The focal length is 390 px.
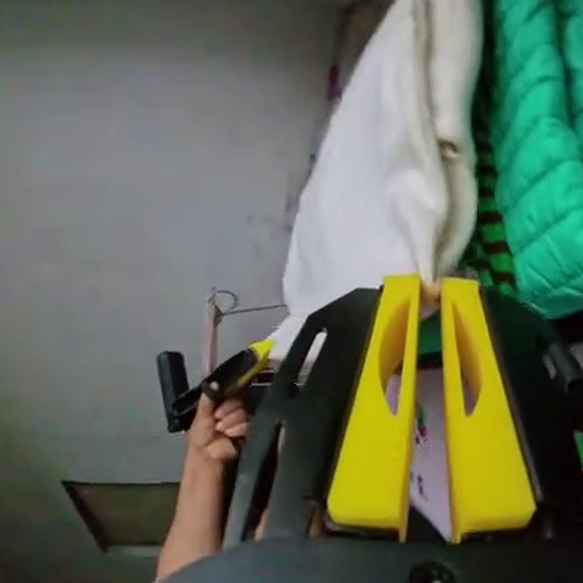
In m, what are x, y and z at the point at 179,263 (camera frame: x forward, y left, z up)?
(1.280, 0.359, 0.085)

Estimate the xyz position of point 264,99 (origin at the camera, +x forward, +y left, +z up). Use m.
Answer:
(1.102, 0.106, 0.550)

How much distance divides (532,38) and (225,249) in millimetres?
1170

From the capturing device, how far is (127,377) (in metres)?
1.454

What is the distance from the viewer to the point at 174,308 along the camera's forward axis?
1350 mm

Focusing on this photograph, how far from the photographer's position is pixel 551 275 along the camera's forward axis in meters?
0.148

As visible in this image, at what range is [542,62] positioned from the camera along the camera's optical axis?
0.154 m

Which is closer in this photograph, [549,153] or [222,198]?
[549,153]

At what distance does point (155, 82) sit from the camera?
3.394 ft

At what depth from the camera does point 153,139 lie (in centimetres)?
110.4

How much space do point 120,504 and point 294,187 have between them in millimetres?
1790

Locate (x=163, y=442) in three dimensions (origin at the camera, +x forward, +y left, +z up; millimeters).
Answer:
(1652, 579, -626)

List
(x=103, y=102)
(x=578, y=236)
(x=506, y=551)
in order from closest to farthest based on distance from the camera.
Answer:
(x=506, y=551), (x=578, y=236), (x=103, y=102)

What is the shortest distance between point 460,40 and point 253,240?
3.709 feet

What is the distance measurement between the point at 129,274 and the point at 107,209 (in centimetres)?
21.2

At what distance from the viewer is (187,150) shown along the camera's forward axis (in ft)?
3.721

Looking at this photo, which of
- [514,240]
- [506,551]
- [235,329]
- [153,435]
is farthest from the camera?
[153,435]

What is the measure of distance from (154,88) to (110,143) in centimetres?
19.7

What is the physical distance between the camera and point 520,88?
168 millimetres

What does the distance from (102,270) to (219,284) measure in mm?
385

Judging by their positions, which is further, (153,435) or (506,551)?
(153,435)

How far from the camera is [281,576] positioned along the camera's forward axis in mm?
49

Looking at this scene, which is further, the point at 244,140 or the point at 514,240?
the point at 244,140
